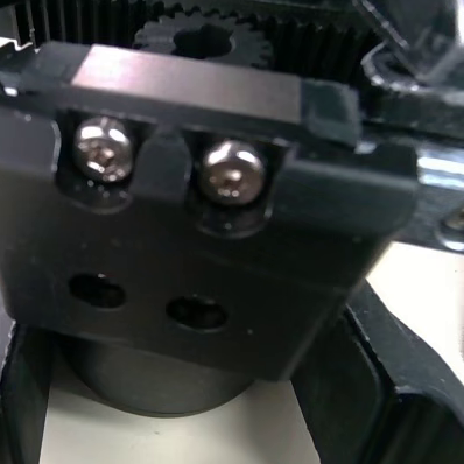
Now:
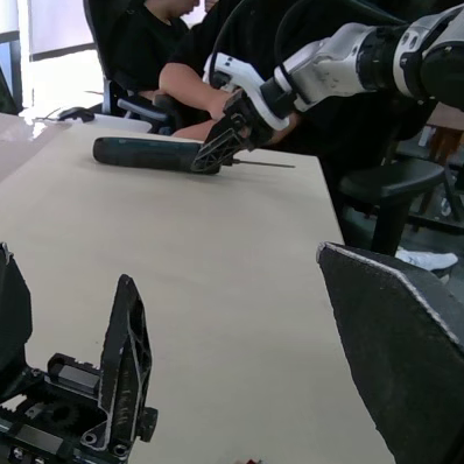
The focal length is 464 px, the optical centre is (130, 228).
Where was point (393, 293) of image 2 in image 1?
on the gripper
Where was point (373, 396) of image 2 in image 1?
on the gripper
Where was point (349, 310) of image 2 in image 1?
on the gripper
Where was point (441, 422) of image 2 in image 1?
on the gripper
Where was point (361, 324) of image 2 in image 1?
on the gripper
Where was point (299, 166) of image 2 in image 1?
out of view
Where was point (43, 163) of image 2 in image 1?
out of view
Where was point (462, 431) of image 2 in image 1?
on the gripper
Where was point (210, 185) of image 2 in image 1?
out of view
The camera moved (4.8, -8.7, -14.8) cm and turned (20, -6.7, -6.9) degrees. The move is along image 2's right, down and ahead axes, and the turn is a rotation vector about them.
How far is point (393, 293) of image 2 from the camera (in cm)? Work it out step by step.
Same point in image 1: it moves with the camera, so can't triangulate
Depth ≈ 7.5 cm
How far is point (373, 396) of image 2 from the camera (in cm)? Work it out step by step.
Same point in image 1: it moves with the camera, so can't triangulate
Depth ≈ 8.2 cm
